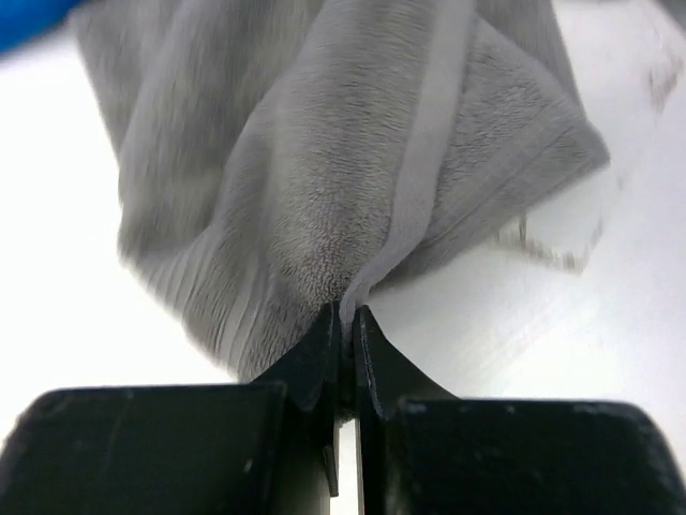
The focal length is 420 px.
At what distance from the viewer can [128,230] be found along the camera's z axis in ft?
0.567

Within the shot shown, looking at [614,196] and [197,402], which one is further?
[614,196]

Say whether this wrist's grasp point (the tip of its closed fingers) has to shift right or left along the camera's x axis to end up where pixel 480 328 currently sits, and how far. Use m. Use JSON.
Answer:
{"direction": "right", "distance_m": 0.055}

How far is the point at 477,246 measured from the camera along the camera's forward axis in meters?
0.170

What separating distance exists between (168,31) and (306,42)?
6.0cm

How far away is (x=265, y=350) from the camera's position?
0.484 ft

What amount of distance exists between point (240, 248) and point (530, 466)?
137 mm

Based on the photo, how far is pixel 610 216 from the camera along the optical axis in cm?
16.5

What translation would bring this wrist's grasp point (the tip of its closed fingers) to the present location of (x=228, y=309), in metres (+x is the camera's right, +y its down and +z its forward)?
(-0.044, -0.001, 0.006)

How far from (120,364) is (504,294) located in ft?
0.587

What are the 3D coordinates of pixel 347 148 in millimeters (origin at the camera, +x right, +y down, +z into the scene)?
(-1, -40, 145)

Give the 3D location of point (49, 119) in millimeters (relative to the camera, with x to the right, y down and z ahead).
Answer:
(-140, -67, 193)

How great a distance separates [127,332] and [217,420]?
7.57 inches

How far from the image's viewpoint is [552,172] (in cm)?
15.3

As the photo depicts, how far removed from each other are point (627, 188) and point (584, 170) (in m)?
0.023

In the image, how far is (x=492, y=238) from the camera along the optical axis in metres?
0.171

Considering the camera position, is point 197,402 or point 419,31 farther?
point 419,31

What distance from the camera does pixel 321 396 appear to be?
2.83 inches

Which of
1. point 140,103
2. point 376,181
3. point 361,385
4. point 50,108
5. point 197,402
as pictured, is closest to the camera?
point 197,402

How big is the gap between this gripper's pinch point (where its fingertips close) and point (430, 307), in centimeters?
4.5

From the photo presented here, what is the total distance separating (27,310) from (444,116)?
0.213 meters

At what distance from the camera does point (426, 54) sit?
0.149 metres

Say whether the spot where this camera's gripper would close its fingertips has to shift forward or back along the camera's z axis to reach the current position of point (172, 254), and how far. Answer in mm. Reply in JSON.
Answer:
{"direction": "forward", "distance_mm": 20}

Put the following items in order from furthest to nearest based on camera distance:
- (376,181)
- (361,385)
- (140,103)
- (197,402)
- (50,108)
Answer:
(50,108) > (140,103) > (376,181) > (361,385) > (197,402)

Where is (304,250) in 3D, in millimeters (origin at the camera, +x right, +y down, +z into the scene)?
(-16, -5, 142)

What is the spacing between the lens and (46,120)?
0.635 ft

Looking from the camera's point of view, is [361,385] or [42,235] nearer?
[361,385]
